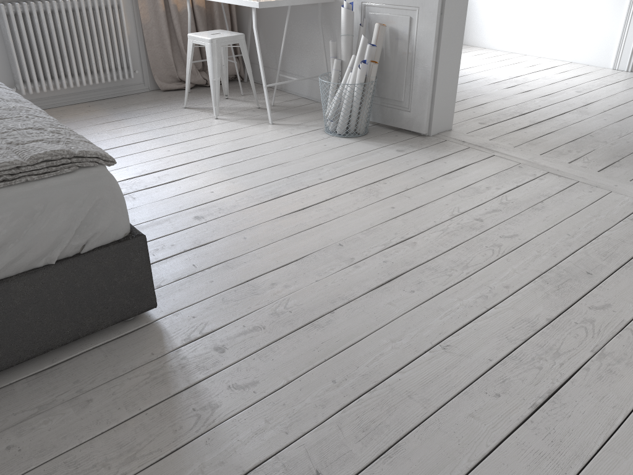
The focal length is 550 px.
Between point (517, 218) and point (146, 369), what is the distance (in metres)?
1.76

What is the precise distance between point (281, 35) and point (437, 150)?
1828 millimetres

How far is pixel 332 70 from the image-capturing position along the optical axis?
3.55m

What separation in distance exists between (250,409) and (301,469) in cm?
24

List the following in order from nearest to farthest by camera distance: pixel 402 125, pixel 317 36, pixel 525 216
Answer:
pixel 525 216
pixel 402 125
pixel 317 36

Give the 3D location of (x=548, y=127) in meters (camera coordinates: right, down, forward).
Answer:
(1.59, -0.74, 3.76)

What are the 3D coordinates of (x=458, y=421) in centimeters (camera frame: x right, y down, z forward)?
(38, 50, 146)

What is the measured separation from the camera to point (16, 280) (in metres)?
1.50

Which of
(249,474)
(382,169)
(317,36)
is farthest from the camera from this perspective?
(317,36)

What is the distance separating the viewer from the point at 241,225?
2456mm

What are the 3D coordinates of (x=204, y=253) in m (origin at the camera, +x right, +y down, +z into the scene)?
(-0.46, 0.07, 2.23)

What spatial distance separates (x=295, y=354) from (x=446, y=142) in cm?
218

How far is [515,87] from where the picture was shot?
474cm

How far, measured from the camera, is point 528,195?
2.76 meters

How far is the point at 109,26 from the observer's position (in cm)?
410

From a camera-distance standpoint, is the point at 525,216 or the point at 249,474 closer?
the point at 249,474

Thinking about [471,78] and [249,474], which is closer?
[249,474]

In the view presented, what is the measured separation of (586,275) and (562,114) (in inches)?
91.2

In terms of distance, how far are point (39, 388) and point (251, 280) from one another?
785mm

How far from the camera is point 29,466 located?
1332 millimetres

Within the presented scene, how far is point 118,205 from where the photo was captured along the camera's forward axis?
1641 millimetres

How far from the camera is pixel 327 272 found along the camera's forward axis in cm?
211

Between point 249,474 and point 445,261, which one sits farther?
point 445,261
